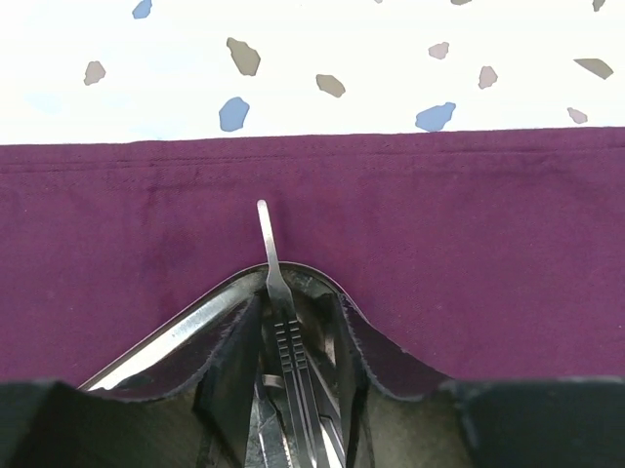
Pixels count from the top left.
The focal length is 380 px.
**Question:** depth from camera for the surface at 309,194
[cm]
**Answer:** The surface at 309,194 sits about 15.7 centimetres away.

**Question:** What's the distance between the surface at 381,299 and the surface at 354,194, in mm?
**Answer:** About 45 millimetres, straight-line.

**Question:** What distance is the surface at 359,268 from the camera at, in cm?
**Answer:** Somewhere near 15.6 centimetres.

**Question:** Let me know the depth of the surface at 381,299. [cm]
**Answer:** Close to 15.6 centimetres.

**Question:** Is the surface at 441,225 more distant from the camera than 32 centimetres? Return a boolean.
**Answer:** false

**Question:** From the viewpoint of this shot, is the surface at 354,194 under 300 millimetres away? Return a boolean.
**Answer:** true

